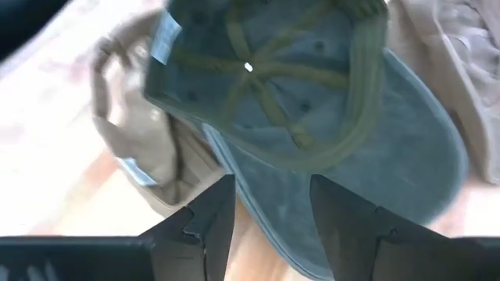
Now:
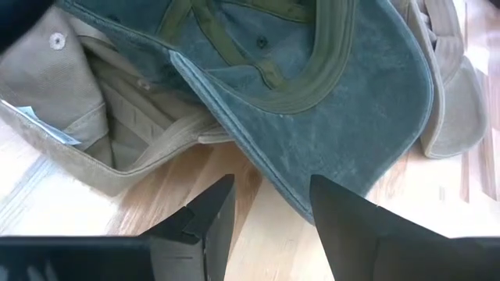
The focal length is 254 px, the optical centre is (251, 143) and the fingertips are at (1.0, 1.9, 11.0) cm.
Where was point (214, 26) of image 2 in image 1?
[265, 95]
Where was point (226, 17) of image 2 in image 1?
[276, 88]
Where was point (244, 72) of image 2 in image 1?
[275, 133]
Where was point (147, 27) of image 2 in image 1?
[214, 99]
